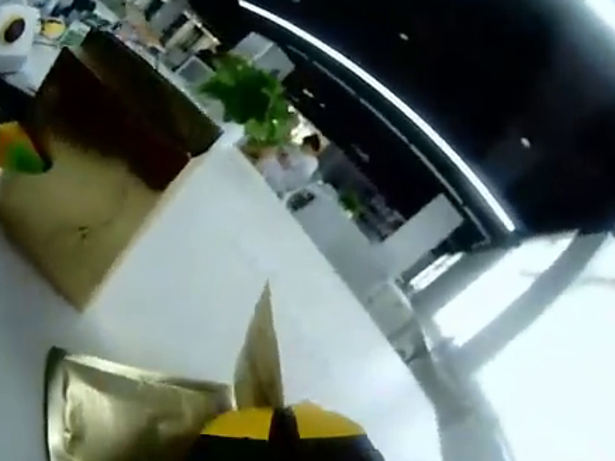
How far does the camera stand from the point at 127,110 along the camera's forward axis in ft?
0.437

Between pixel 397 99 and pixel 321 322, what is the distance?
4.166 m

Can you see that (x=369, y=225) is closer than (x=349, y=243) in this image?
No

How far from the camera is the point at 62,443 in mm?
92

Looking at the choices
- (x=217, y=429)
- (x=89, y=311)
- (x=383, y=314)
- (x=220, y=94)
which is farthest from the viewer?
(x=383, y=314)

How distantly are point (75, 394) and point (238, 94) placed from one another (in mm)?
869

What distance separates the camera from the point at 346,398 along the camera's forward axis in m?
0.437

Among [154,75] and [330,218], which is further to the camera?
[330,218]

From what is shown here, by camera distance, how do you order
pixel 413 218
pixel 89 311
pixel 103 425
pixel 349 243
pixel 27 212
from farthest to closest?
1. pixel 413 218
2. pixel 349 243
3. pixel 89 311
4. pixel 27 212
5. pixel 103 425

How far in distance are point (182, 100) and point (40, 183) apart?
115 millimetres

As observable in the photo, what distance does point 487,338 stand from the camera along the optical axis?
207.4 centimetres

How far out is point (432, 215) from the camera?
5180mm

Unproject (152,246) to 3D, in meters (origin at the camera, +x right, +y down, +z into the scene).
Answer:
(-0.180, 0.015, 0.317)

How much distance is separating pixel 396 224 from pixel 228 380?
5407mm

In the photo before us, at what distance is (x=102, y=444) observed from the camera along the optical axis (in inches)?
4.42

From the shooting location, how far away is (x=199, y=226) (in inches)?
17.83

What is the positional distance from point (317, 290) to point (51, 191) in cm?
64.7

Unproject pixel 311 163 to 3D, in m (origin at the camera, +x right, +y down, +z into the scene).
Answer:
(0.053, -0.705, 3.102)

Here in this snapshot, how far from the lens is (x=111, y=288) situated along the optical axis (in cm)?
22.1

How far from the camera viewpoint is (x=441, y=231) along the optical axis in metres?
5.178

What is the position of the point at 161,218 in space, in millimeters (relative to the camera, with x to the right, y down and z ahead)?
(-198, -21, 374)

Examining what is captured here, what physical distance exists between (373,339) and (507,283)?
9.088 ft

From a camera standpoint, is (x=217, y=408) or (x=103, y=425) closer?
(x=103, y=425)
